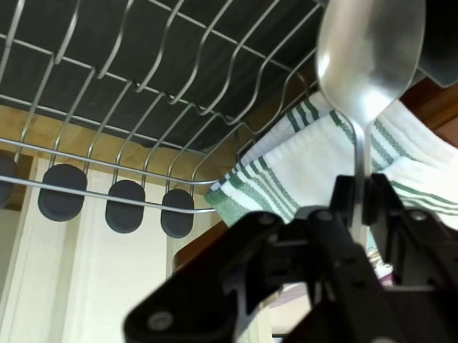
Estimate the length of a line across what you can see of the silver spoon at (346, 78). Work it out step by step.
True size ≈ 3.8 cm
Edge pixels: (316, 70), (402, 93)
Size in pixels = √((402 − 316)² + (93 − 70)²) = 89 px
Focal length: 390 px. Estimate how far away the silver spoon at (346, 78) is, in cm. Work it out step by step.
Depth = focal length × true size / size in pixels = 390 × 3.8 / 89 = 16.7 cm
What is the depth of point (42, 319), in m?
1.51
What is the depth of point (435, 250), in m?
0.10
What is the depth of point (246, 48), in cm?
34.8
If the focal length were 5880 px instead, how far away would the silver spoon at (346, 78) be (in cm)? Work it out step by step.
Depth = focal length × true size / size in pixels = 5880 × 3.8 / 89 = 251.1 cm
